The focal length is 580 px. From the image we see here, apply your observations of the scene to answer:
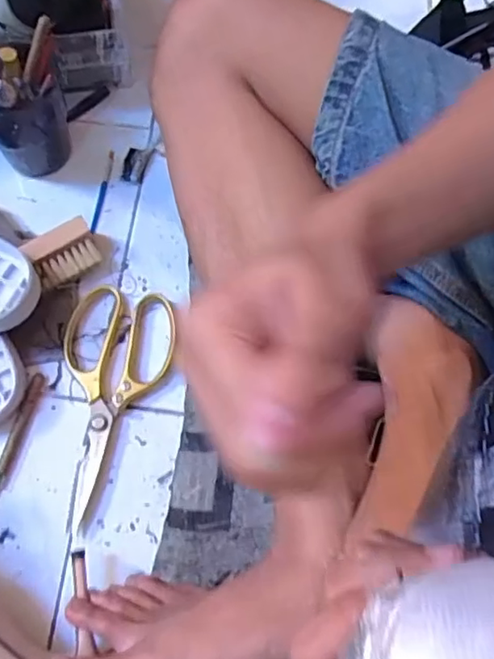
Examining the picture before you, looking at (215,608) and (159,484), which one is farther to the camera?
(159,484)

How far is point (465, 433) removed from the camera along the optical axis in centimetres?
31.4

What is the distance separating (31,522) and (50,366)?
5.07 inches

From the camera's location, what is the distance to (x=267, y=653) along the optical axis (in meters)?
0.359

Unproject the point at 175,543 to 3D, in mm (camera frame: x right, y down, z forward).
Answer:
(-55, 161, 444)

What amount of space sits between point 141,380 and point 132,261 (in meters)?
0.121

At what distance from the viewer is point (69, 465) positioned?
0.469m

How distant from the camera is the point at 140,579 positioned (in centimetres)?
43.6

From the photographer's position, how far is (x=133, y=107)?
615 mm

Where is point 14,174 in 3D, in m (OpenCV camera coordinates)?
(-0.233, -0.156, 0.559)

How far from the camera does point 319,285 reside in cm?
20.1

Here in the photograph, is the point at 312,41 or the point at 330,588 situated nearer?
the point at 330,588

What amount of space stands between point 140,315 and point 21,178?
19.2 centimetres

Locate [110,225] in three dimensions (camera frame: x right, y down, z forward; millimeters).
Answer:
(-134, -102, 557)

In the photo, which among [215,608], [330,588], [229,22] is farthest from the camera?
[229,22]

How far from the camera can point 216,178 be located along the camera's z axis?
0.402 m

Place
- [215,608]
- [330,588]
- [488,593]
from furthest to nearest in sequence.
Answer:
[215,608], [330,588], [488,593]

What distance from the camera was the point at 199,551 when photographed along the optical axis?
441 mm

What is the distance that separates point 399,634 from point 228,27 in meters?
0.391

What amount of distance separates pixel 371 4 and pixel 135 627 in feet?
2.400

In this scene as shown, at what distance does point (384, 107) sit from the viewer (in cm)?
40.0

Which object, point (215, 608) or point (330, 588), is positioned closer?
point (330, 588)

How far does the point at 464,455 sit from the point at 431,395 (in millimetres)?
97
